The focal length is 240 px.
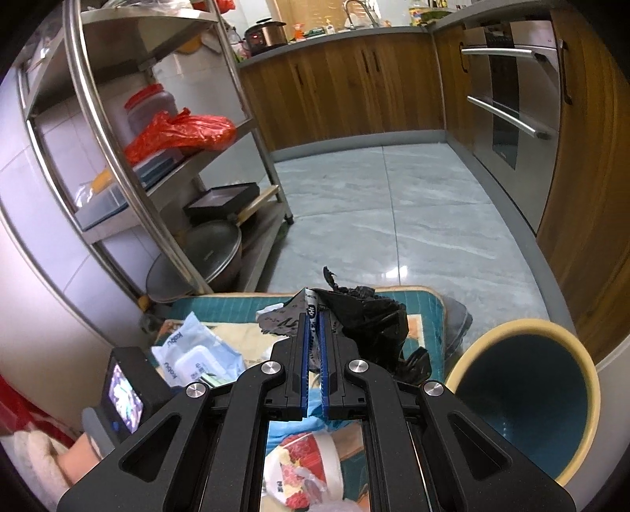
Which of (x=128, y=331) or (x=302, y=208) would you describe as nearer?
(x=128, y=331)

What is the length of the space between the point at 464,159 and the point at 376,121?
1.906ft

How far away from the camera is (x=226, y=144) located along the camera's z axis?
51.7 cm

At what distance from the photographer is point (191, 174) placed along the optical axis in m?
0.44

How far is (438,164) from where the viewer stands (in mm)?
1083

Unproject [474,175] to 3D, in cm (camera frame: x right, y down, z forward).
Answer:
(76.2, -40.7, 93.3)

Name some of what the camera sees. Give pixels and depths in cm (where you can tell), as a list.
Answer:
- steel rack (117, 166): 26.8 cm
- crumpled black plastic bag (365, 319): 13.2 cm
- yellow-rimmed teal bin (527, 394)

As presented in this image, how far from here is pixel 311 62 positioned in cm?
106.8

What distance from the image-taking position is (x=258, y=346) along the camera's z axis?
0.35 meters

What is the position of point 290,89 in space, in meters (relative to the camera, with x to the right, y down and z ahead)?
(-0.150, -1.047, 1.216)

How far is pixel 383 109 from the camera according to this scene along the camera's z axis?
121.7 cm

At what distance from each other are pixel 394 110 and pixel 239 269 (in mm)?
1287

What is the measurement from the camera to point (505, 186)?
2.062 feet

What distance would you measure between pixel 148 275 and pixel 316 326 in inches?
27.53

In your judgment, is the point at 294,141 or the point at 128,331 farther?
the point at 294,141

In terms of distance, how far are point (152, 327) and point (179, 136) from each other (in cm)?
52.9

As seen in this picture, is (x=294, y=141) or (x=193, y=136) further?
(x=294, y=141)

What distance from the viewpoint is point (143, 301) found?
0.53 m
